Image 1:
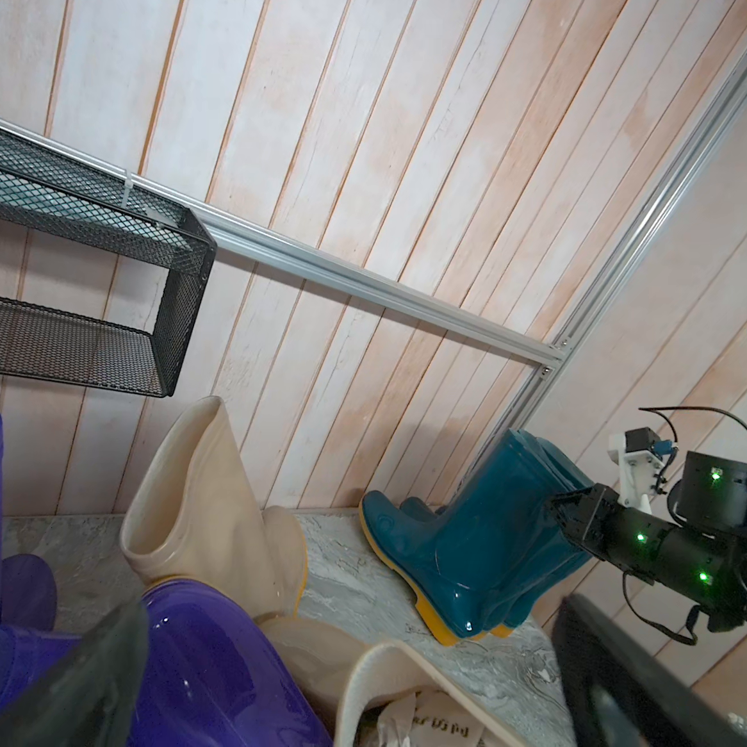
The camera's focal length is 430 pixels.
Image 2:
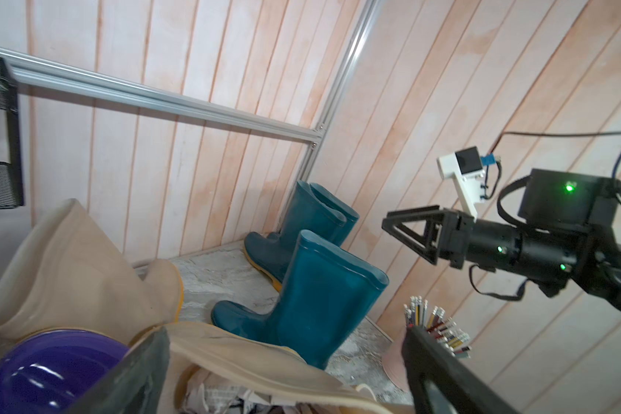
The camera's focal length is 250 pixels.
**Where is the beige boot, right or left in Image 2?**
left

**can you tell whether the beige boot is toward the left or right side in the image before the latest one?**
left

